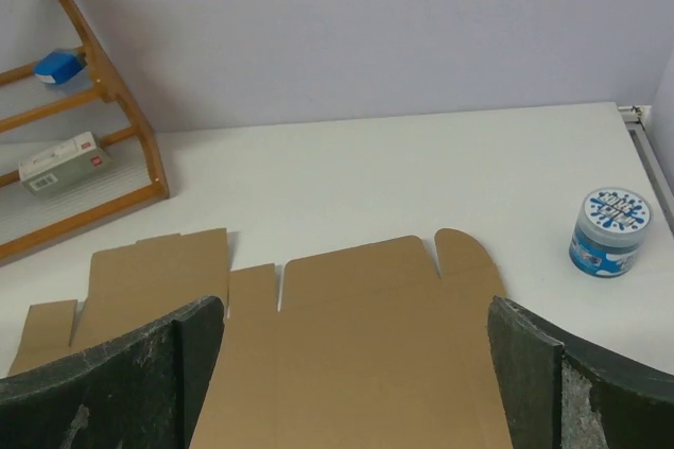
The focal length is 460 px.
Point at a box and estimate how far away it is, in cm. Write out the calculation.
Location: (73, 160)
Opposite edges: (54, 146), (72, 184)
Size in pixels = sqrt((72 - 54)**2 + (184 - 146)**2) = 42 px
Real size ~ 5.8 cm
Depth = focal length * real size / size in pixels = 460 * 5.8 / 42 = 63.5 cm
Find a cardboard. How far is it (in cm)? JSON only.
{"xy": [351, 415], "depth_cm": 42.4}
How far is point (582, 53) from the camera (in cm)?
59.5
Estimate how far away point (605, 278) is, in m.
0.477
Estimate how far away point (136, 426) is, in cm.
9.5
